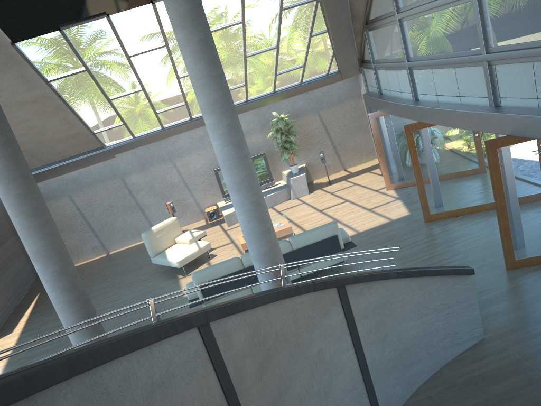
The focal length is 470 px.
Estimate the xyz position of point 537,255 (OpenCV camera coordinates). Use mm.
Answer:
(3810, 742, 6685)

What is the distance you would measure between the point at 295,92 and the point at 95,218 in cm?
669

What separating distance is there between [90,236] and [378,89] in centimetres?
893

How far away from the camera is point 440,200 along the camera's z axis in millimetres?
9016

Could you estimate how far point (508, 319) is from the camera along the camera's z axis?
5.82 metres

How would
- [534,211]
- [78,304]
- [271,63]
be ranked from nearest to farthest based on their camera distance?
[78,304]
[534,211]
[271,63]

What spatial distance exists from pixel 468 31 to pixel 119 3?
5316 mm

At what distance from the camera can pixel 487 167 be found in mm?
8629

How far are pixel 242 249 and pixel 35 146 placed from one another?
5310 mm

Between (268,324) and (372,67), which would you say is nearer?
(268,324)

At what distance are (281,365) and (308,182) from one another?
36.6 ft

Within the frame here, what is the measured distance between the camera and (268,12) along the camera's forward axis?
355 inches

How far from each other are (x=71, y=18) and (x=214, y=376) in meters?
6.65

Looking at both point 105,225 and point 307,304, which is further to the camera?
point 105,225

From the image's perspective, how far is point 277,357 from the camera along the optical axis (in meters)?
3.45

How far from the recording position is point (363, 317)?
178 inches

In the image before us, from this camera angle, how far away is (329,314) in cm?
414

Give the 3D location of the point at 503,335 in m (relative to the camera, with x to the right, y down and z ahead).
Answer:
(2.77, 1.58, 5.57)

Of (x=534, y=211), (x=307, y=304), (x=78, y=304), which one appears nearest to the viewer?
(x=307, y=304)

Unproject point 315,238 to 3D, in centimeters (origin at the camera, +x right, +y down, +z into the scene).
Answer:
(76, 60, 799)

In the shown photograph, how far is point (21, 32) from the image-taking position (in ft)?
23.7

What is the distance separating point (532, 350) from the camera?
521cm

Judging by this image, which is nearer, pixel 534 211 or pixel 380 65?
pixel 534 211
